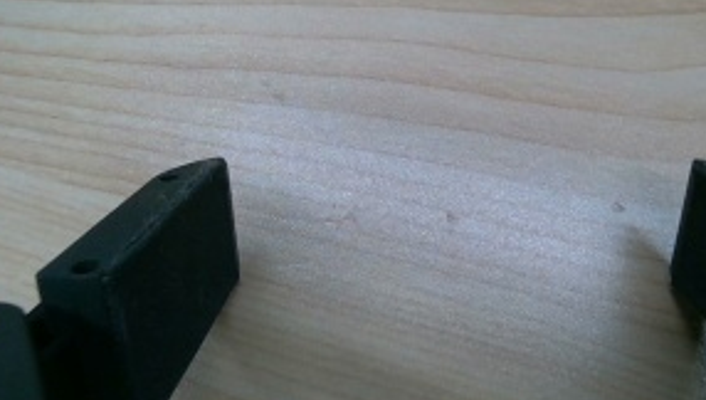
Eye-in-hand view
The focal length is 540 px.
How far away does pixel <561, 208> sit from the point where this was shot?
around 0.104 meters
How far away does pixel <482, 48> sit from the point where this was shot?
around 0.121 meters
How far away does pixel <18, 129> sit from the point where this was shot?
around 0.123 meters
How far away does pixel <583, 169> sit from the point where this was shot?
around 0.107 meters
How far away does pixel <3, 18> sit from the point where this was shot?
around 0.137 meters
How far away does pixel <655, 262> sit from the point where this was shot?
around 0.098 meters
